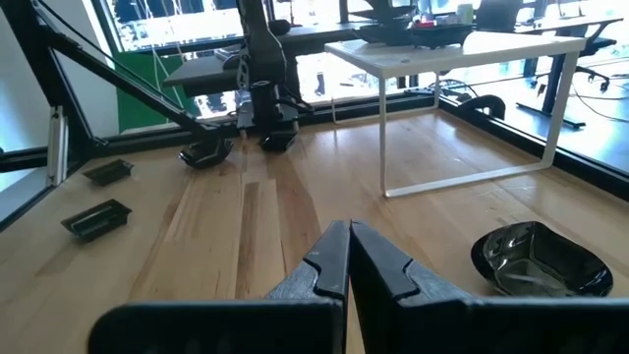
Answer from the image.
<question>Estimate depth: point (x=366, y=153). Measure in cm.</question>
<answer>The range from the camera to point (x=366, y=153) is 51.0 cm.</answer>
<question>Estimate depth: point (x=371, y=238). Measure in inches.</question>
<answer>Point (x=371, y=238) appears at a camera distance of 3.5 in.</answer>
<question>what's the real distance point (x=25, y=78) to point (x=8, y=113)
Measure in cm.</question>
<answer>The real-world distance between point (x=25, y=78) and point (x=8, y=113) is approximately 31.2 cm.</answer>
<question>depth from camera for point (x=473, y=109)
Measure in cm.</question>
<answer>Relative to the camera, point (x=473, y=109) sits at a depth of 58.9 cm.</answer>
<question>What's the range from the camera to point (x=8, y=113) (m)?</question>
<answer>The distance from the camera to point (x=8, y=113) is 2.250 m.</answer>
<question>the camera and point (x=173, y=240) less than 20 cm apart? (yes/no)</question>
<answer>No.</answer>
